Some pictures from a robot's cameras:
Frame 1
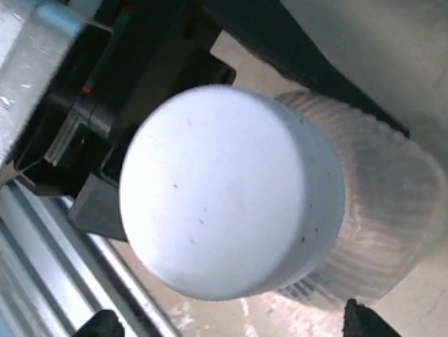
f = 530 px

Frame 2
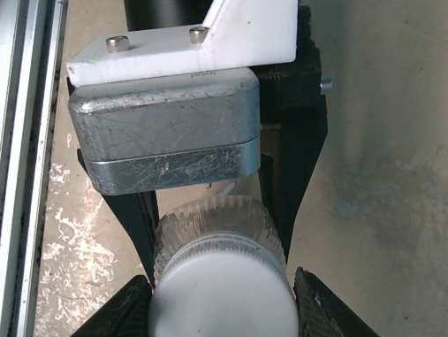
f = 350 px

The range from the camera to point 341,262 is 11.4 inches.
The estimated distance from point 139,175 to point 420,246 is 11.1 inches.
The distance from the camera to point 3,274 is 11.5 inches.
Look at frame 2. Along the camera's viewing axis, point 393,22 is 11.9 inches out.
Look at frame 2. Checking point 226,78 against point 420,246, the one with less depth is point 226,78.
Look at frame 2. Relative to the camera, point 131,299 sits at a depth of 3.0 inches.
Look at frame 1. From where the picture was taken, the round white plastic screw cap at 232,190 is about 3.8 inches away.
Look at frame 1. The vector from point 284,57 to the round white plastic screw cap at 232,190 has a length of 2.9 inches.
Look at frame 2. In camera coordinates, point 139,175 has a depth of 3.3 inches.
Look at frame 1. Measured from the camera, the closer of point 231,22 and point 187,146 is point 187,146.
